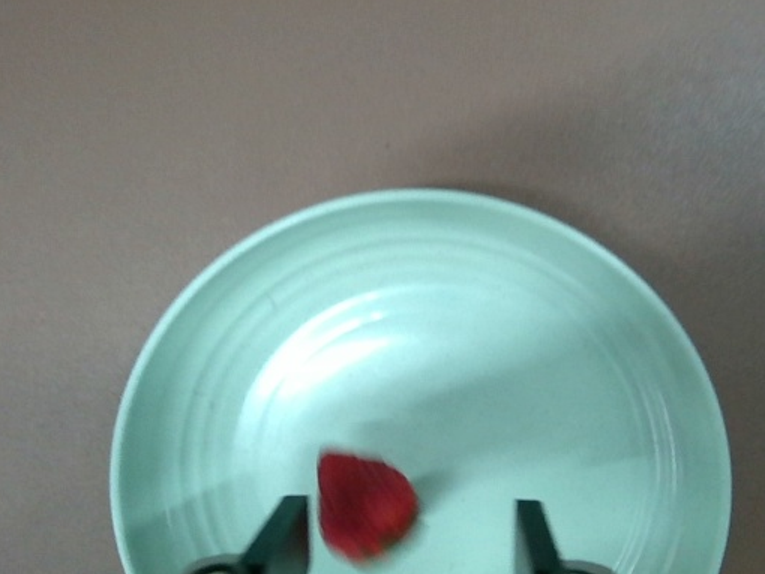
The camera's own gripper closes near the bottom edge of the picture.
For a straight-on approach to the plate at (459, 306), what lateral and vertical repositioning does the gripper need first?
0.6in to the right, then 2.6in up.
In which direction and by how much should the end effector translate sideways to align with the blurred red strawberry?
0.5in to the left.
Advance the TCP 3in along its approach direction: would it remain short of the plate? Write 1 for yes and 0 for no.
0
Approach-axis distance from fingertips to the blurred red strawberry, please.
Approx. 0.4in.
